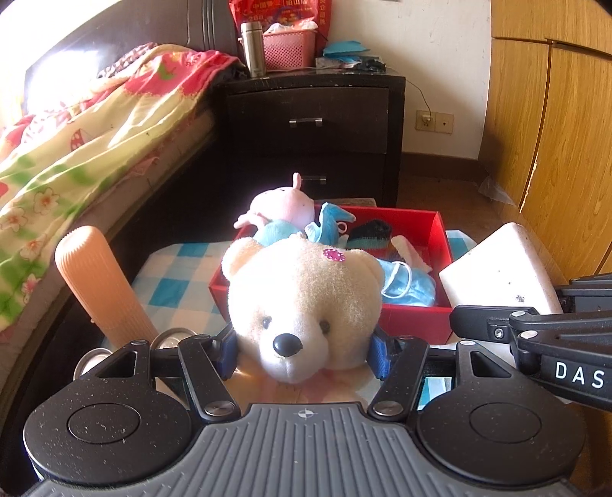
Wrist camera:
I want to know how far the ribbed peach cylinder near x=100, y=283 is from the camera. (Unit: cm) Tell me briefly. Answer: Depth: 21.3 cm.
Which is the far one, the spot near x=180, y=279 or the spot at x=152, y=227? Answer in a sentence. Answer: The spot at x=152, y=227 is the more distant one.
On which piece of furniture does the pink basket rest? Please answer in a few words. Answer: The dark nightstand
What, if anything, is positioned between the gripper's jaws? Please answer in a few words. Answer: A cream teddy bear
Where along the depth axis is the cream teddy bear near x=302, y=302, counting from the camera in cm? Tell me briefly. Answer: 11.1 cm or so.
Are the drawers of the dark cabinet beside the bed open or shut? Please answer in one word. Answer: Shut
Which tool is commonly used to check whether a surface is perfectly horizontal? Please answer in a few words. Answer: A spirit level
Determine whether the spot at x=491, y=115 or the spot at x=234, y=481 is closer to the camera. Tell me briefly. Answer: Should be the spot at x=234, y=481.
